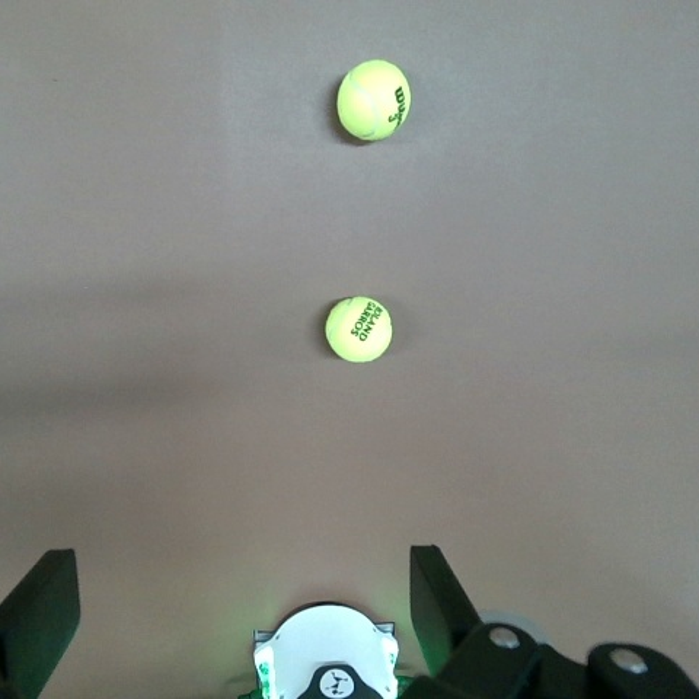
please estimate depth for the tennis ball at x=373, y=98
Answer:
0.500 meters
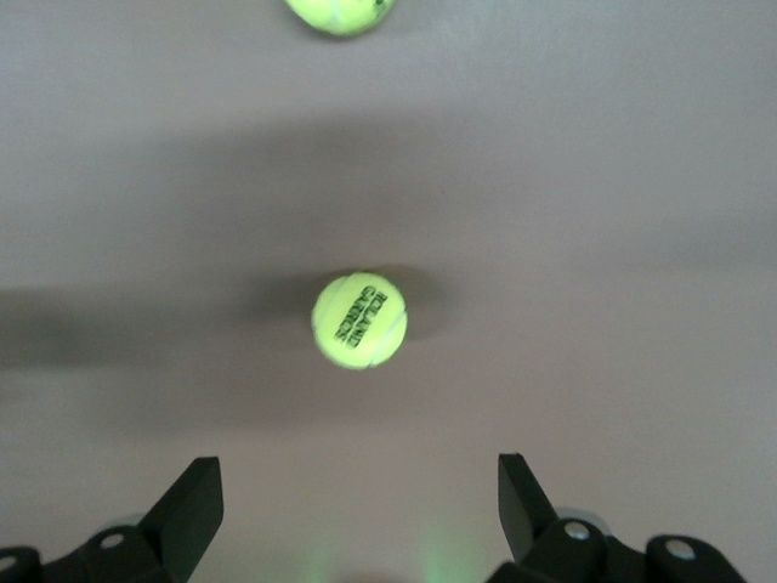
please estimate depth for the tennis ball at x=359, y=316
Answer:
0.323 meters
